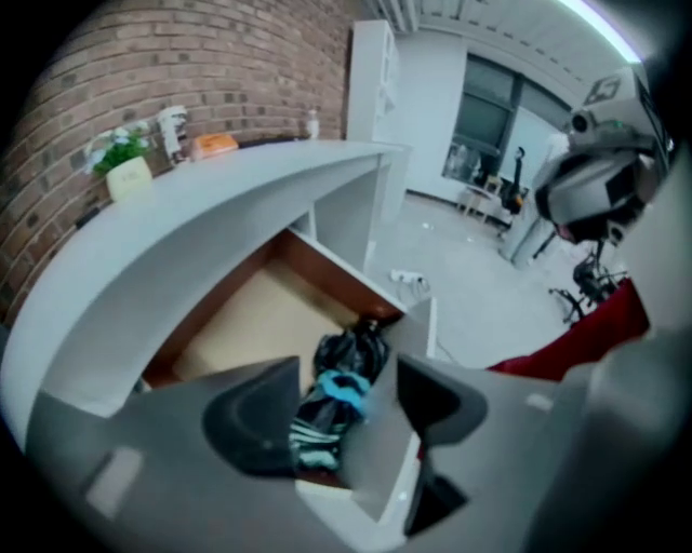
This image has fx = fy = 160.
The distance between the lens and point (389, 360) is 229 millimeters.
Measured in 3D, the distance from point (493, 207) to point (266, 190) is 3012 millimeters.
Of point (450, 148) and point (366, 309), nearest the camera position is point (366, 309).
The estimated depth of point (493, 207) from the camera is 1861 millimeters.
